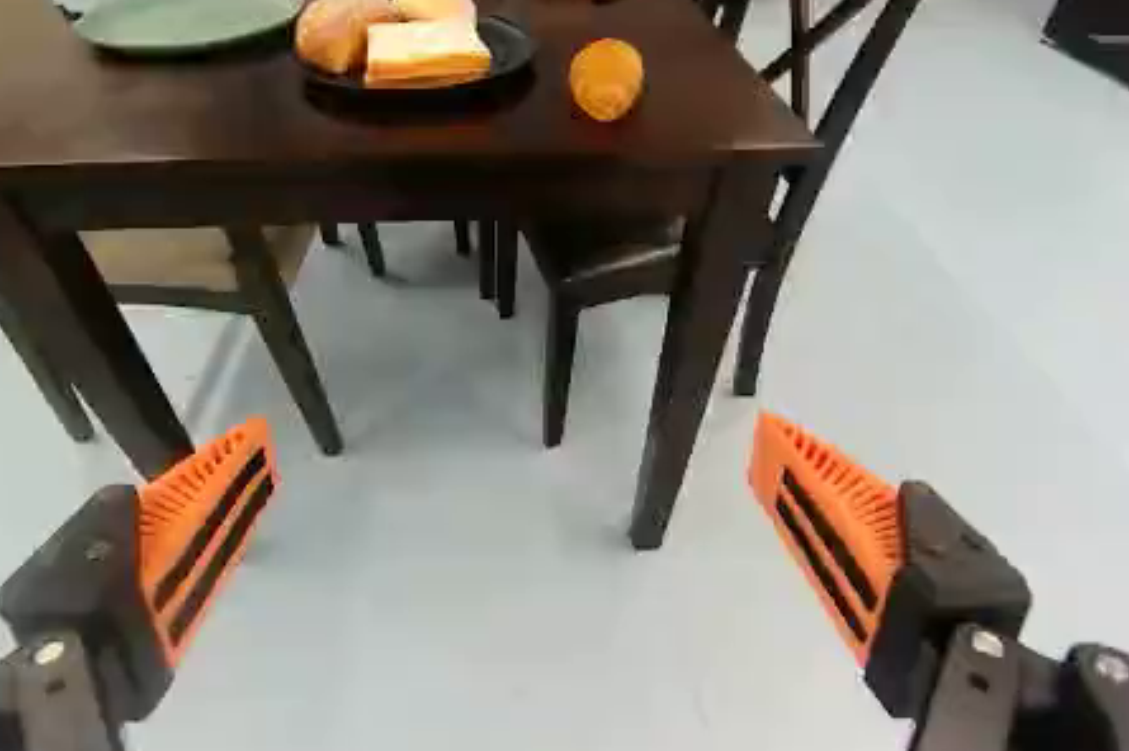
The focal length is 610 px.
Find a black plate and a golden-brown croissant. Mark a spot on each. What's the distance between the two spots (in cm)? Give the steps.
Black plate: at (343, 87), depth ≈ 56.9 cm
Golden-brown croissant: at (610, 77), depth ≈ 53.9 cm
Gap across the image ≈ 24.6 cm
Depth gap = 56.9 - 53.9 = 3.0 cm
Straight-line distance = √(gap across the image² + depth gap²) = √(24.6² + 3.0²) = 24.8 cm
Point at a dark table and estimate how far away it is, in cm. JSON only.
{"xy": [518, 153], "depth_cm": 50.2}
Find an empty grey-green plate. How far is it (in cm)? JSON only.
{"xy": [191, 16], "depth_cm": 74.4}
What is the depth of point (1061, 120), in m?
2.24
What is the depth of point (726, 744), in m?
0.78
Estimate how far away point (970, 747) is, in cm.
8.9
